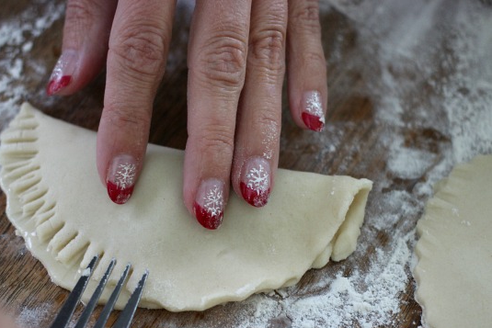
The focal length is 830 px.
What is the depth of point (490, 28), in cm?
37.8
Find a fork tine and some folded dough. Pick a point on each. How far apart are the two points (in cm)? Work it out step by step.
Fork tine: at (69, 305), depth: about 28.0 cm
Folded dough: at (164, 220), depth: about 30.5 cm
Gap in the image plane: about 4.2 cm
Depth gap = 30.5 - 28.0 = 2.5 cm
Straight-line distance = sqrt(gap in the image plane^2 + depth gap^2) = sqrt(4.2^2 + 2.5^2) = 4.9 cm
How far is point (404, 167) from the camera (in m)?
0.34
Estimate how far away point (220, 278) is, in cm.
29.7
